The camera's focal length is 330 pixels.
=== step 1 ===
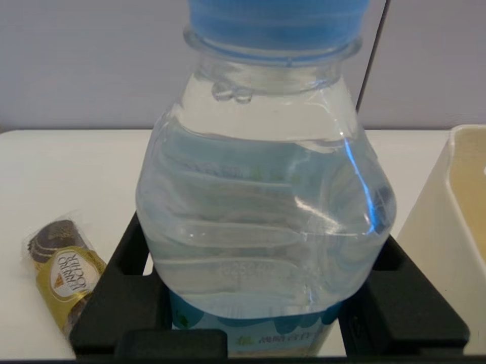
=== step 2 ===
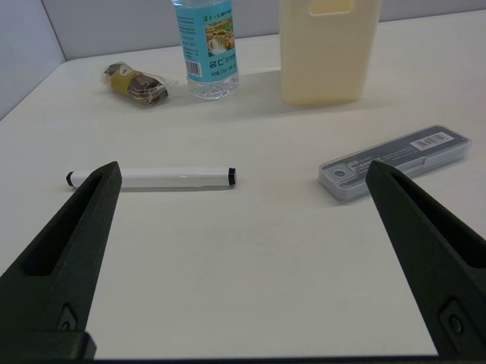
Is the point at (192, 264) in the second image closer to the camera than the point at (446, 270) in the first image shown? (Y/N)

N

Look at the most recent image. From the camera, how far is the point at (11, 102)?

Approx. 0.452 meters

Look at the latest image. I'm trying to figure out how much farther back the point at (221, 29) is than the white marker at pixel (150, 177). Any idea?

Approx. 0.088 meters

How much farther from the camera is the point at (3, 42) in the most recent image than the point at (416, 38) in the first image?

0.145 meters

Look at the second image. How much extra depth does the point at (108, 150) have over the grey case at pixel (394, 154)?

Approx. 0.071 meters

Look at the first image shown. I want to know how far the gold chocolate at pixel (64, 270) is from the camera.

Approx. 0.201 meters

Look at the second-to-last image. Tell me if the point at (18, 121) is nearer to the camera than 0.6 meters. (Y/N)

Y

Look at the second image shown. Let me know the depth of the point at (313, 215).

Approx. 0.244 meters

